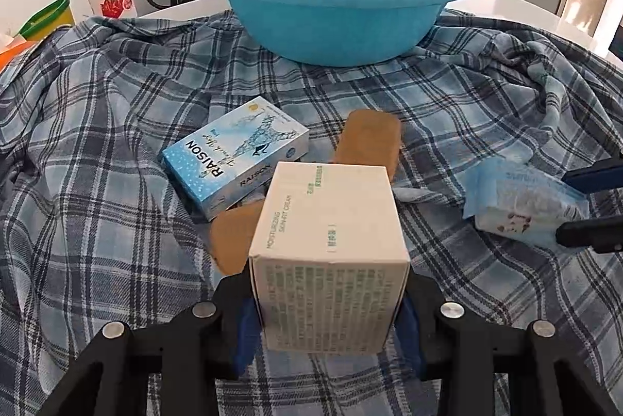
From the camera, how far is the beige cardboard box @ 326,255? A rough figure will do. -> 8 cm, roughly.
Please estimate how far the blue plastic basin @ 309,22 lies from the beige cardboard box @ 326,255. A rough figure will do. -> Best guess: 20 cm.
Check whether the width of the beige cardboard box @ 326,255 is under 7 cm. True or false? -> true
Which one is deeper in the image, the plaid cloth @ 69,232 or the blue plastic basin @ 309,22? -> The farther one is the blue plastic basin.
